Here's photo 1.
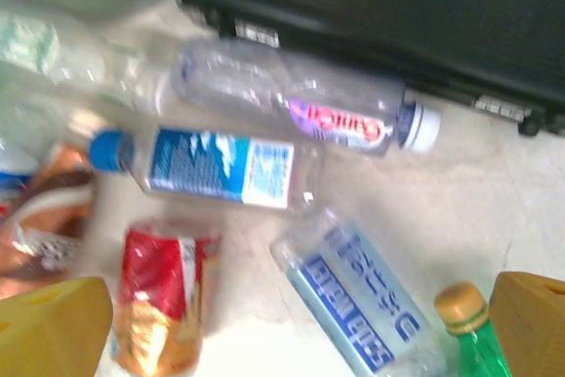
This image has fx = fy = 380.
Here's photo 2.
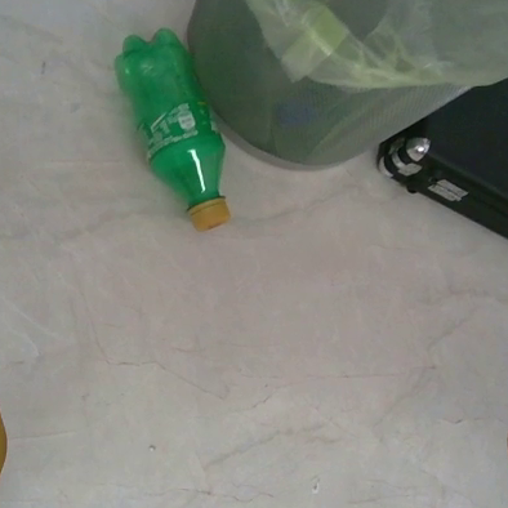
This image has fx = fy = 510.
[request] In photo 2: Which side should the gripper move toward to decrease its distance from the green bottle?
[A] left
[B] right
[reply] A
